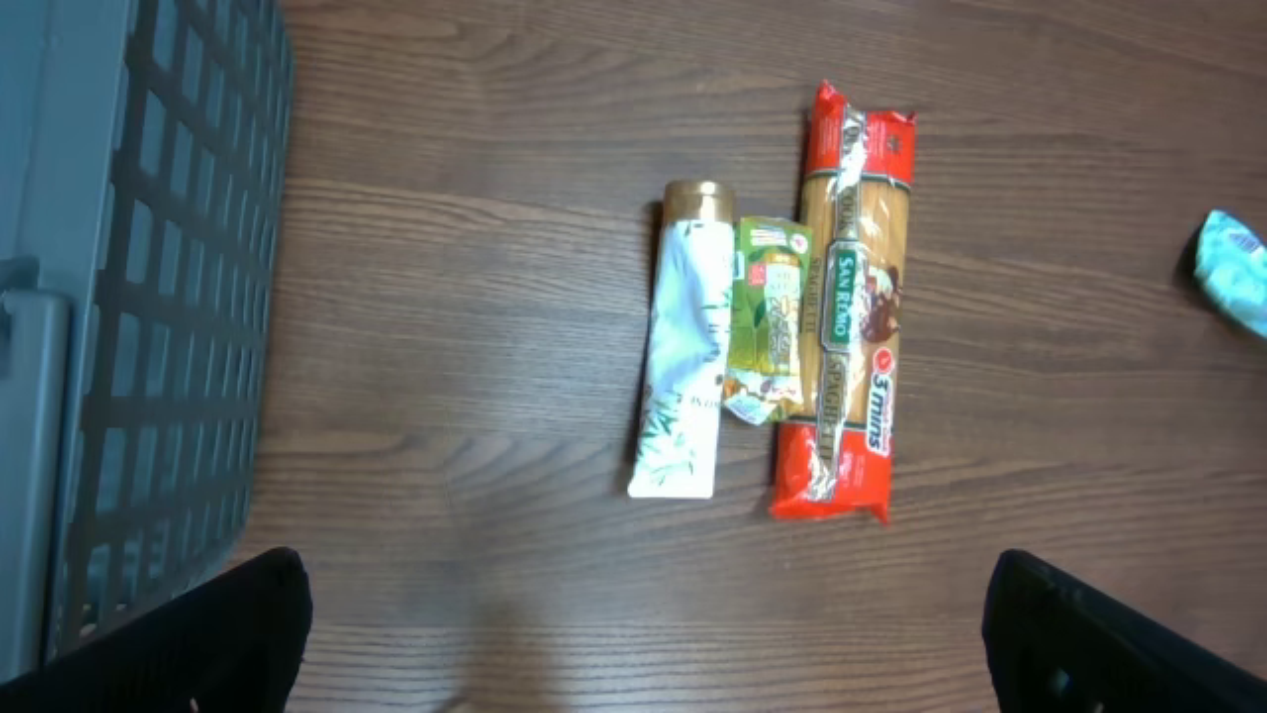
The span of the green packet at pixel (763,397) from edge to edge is 1.8 in.
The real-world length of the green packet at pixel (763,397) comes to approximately 5.4 in.
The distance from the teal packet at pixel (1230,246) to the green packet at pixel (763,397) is 18.3 in.
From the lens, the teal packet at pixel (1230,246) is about 21.6 in away.
